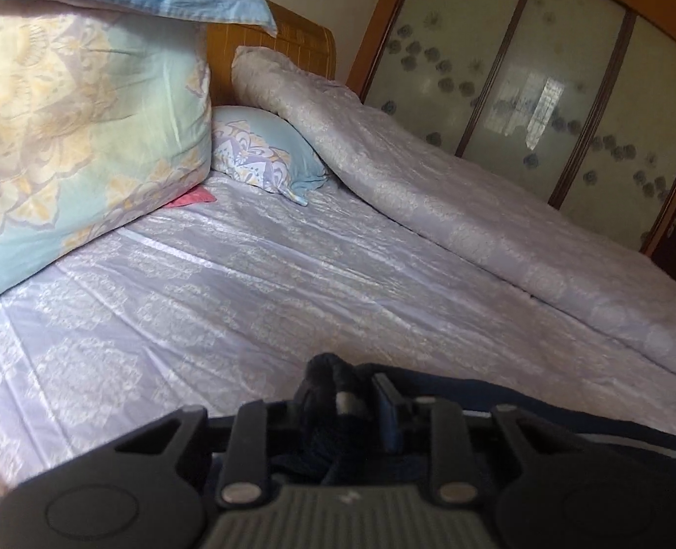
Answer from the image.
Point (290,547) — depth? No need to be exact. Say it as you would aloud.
forty-four millimetres
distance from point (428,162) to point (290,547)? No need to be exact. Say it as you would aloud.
one thousand two hundred twenty-four millimetres
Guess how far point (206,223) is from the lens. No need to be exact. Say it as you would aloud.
five hundred thirty-eight millimetres
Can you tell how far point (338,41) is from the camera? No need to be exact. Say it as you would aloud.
one thousand six hundred nineteen millimetres
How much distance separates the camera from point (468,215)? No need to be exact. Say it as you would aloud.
seven hundred eighty-one millimetres
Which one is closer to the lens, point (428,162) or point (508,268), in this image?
point (508,268)
